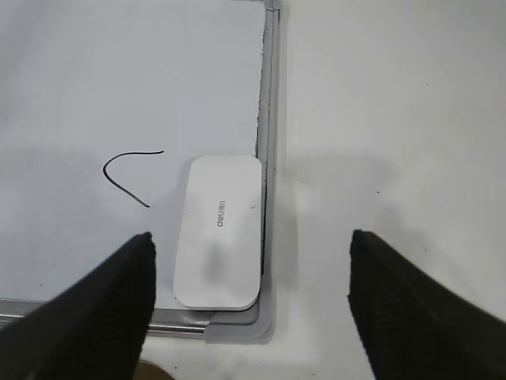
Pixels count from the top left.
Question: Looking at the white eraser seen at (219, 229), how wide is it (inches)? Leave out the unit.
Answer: 2.3

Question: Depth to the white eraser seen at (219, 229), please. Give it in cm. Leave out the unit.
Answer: 27.7

